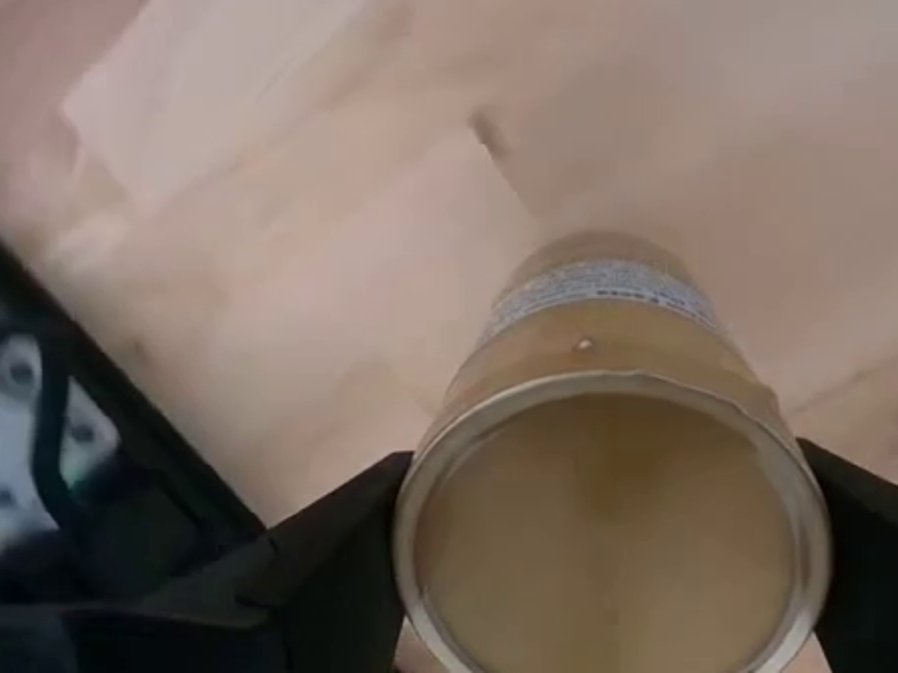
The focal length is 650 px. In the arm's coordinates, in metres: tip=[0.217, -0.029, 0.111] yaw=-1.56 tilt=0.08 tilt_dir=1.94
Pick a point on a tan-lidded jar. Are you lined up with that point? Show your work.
Tan-lidded jar: pixel (614, 533)
Where the gripper would land: (588, 479)
Offset right in the image ≈ 0.003 m
Offset up in the image ≈ 0.005 m, ignoring height (the point only appears below the landing spot because of the viewpoint)
Image right, in the arm's axes = (cos(yaw), sin(yaw)) = (cos(-1.56), sin(-1.56)) = (0.011, -1.000)
Image up, in the arm's axes = (-sin(yaw), cos(yaw)) = (1.000, 0.011)
Move = offset right × image right + offset up × image up = 0.003 × (0.011, -1.000) + 0.005 × (1.000, 0.011) = (0.005, -0.003) m
New position = tip + move = (0.217, -0.029) + (0.005, -0.003) = (0.222, -0.032) m
Distance to move = √(0.005² + (-0.003)²) = 0.006 m
Lined up (within 0.02 m)? 0.006 < 0.02, so yes
